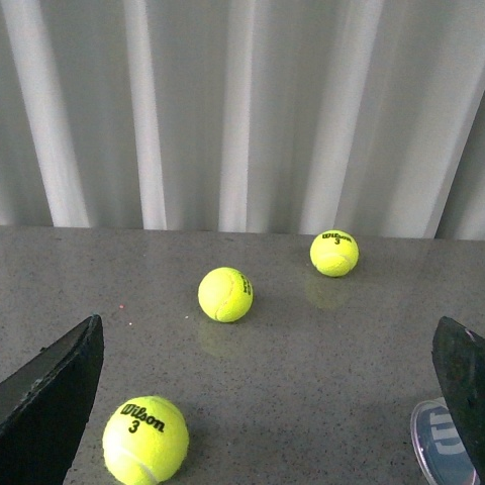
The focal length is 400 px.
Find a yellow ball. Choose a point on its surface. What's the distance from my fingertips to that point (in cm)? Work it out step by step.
Where the fingertips would meet: pixel (263, 333), depth ≈ 10.2 cm
Yellow ball: pixel (146, 439), depth ≈ 30.2 cm
Forward = object depth - fingertip depth = 30.2 - 10.2 = 20.0 cm
Right of the fingertips ≈ -7.1 cm
Down from the fingertips ≈ 12.2 cm
Total distance = sqrt(forward^2 + right^2 + down^2) = sqrt(20.0^2 + (-7.1)^2 + 12.2^2) = 24.5 cm
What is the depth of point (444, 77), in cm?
57.9
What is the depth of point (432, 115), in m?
0.610
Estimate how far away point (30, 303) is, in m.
0.518
